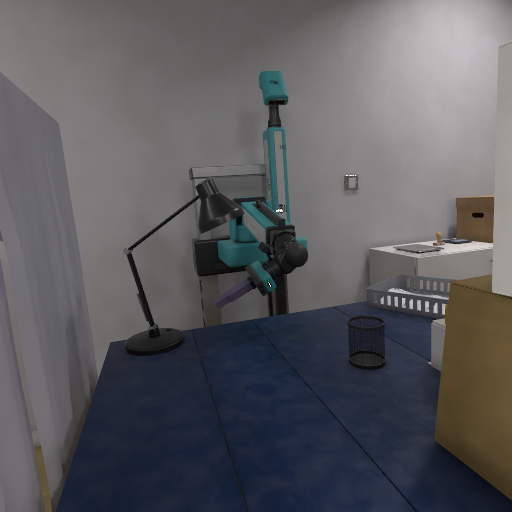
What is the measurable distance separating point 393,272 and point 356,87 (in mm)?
1055

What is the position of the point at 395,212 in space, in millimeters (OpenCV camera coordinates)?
(850, -265, 2214)

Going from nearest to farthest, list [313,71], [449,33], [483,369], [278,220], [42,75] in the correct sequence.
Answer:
[483,369] → [278,220] → [42,75] → [313,71] → [449,33]

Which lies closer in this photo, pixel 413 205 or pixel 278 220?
pixel 278 220

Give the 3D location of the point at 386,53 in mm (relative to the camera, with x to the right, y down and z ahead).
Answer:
(742, -1151, 2065)

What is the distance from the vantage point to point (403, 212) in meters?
2.23

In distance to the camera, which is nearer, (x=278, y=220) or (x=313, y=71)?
(x=278, y=220)

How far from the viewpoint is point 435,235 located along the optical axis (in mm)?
2315

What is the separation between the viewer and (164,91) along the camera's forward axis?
1.78 metres

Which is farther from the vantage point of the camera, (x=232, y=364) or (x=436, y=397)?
(x=232, y=364)

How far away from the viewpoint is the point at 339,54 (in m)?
1.99

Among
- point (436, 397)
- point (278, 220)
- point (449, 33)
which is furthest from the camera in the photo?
point (449, 33)

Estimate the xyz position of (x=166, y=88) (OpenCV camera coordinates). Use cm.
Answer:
(-43.8, -82.0, 177.9)

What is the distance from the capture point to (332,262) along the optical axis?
2143 mm

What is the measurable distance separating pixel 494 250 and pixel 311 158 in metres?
1.66

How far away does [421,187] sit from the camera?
2.24 meters

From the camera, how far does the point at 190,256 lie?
191.5cm

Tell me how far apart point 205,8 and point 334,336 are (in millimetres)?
1696

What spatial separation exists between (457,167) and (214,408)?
2259 millimetres

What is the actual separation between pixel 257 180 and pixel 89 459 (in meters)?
1.59

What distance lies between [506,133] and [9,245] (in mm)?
685

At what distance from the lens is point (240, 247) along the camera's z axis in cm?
146.7

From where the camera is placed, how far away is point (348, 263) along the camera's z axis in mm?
2173
